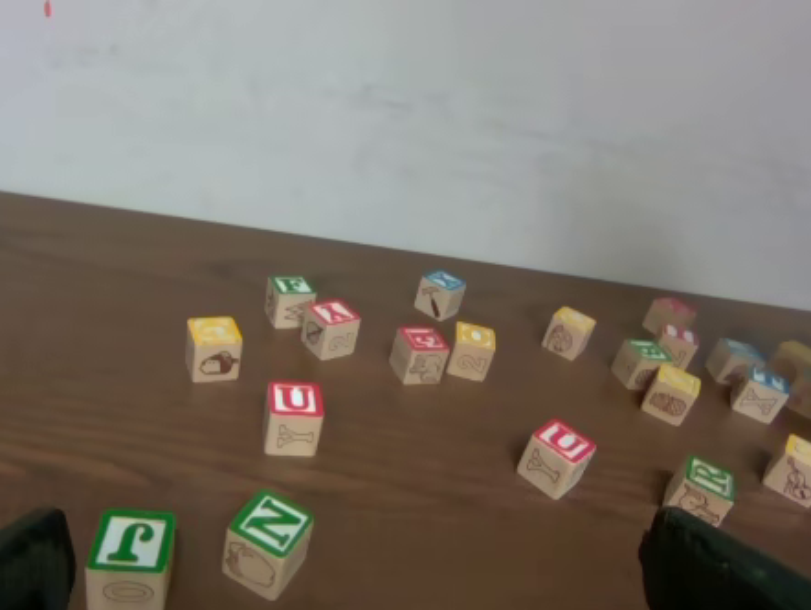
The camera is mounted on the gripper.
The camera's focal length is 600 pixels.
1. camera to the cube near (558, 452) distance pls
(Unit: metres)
Roughly 0.344 m.
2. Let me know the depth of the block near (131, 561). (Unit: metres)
About 0.234 m.
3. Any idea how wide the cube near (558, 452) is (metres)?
roughly 0.034 m
